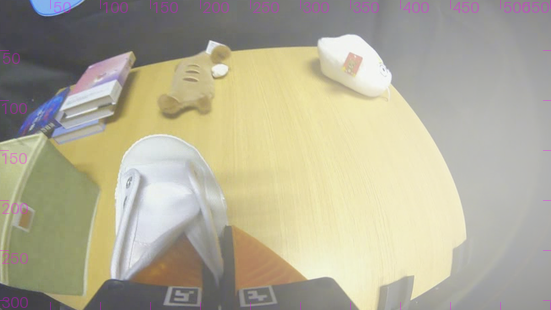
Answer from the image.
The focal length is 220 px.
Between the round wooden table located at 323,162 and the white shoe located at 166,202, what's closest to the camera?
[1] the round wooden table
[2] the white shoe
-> 2
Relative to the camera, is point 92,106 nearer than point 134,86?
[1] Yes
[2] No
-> 1
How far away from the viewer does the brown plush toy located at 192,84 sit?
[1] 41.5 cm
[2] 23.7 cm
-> 1
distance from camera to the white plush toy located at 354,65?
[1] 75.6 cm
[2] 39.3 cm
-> 2
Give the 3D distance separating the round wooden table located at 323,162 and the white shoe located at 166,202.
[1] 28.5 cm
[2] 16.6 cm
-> 1
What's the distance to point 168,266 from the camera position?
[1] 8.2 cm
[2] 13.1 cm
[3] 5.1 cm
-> 1
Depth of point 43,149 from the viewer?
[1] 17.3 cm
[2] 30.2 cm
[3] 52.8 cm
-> 1
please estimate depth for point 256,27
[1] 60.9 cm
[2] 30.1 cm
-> 1
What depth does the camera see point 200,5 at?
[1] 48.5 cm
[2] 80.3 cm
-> 1
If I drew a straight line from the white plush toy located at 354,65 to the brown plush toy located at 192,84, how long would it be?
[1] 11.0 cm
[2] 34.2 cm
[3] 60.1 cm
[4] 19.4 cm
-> 2
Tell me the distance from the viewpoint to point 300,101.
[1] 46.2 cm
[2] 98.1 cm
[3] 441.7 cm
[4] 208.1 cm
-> 1
